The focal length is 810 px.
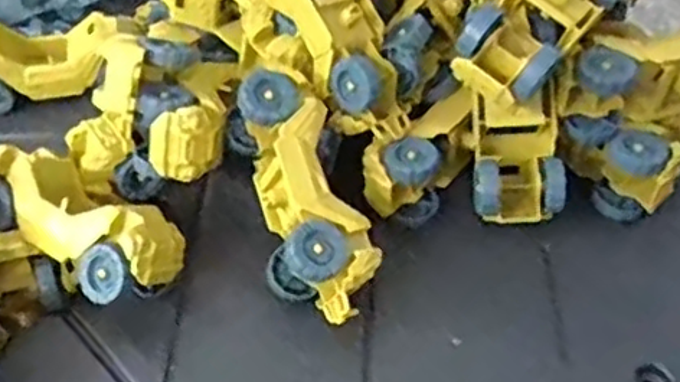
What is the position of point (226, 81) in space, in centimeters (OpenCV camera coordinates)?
(-8.6, -8.3, 60.9)

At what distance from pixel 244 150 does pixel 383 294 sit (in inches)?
5.67

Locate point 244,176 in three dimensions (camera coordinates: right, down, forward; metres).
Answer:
(-0.075, -0.011, 0.627)

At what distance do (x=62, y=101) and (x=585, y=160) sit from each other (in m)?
0.433

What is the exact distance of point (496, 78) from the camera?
0.545 meters

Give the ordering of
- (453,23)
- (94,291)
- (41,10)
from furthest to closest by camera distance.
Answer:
(41,10), (453,23), (94,291)

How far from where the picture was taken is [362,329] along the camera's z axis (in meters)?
0.534

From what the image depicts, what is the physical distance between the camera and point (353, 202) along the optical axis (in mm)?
606

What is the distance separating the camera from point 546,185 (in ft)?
1.868

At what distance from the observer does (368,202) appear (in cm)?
60.0

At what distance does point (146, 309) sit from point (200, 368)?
0.063m

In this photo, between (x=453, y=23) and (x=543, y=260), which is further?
(x=453, y=23)

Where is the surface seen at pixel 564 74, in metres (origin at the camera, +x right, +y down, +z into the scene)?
(0.151, -0.079, 0.552)

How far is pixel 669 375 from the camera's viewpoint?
1.693 feet

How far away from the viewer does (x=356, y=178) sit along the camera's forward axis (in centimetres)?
60.6

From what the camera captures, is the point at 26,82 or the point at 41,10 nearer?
the point at 26,82

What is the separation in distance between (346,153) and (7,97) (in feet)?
0.975

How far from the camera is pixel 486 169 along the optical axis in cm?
56.6

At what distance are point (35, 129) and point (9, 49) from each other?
0.229 ft

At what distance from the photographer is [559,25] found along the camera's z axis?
0.547m

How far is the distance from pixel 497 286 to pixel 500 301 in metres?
0.012

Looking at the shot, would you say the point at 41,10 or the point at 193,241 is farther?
the point at 41,10

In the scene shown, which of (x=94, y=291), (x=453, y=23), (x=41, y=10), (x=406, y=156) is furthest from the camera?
(x=41, y=10)
